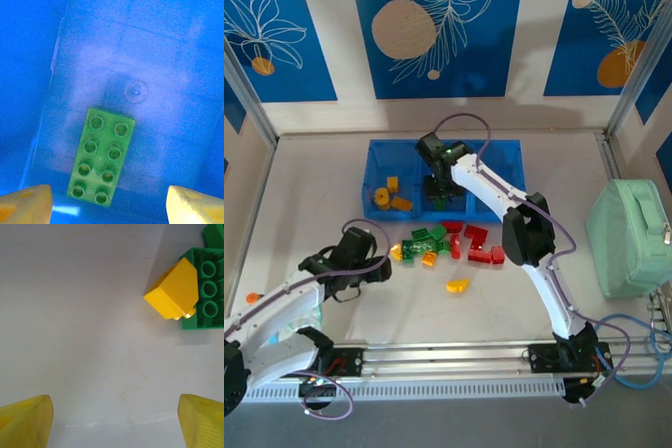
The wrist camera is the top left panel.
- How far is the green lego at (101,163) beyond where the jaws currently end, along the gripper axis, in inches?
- around 1.4 in
